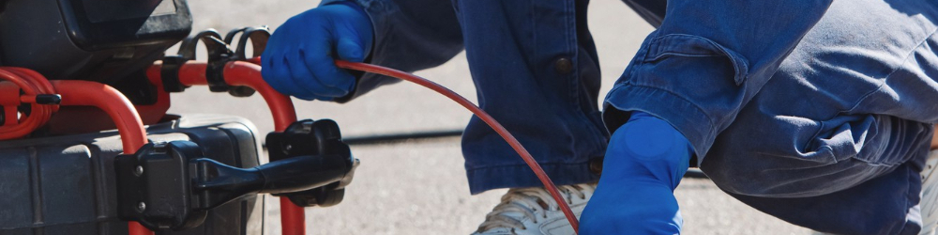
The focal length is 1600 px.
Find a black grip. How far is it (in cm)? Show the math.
Pixel: (303, 173)
Edge pixels: (264, 179), (350, 164)
Size in pixels = √((350 - 264)² + (179 - 164)²) = 87 px
Physical size ≈ 9.4 cm
Depth = focal length · physical size / size in pixels = 1600 · 9.4 / 87 = 172.9 cm
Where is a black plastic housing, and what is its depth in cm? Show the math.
Pixel: (312, 146)
Edge pixels: (294, 122), (337, 203)
Size in pixels = √((337 - 294)² + (203 - 122)²) = 92 px
Physical size ≈ 10.4 cm
Depth = focal length · physical size / size in pixels = 1600 · 10.4 / 92 = 180.9 cm
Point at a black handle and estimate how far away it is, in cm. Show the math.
Pixel: (265, 177)
Edge pixels: (194, 186), (352, 165)
Size in pixels = √((352 - 194)² + (186 - 165)²) = 159 px
Physical size ≈ 16.6 cm
Depth = focal length · physical size / size in pixels = 1600 · 16.6 / 159 = 167.0 cm
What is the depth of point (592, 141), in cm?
186.4
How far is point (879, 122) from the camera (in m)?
1.723
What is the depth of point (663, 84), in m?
1.512
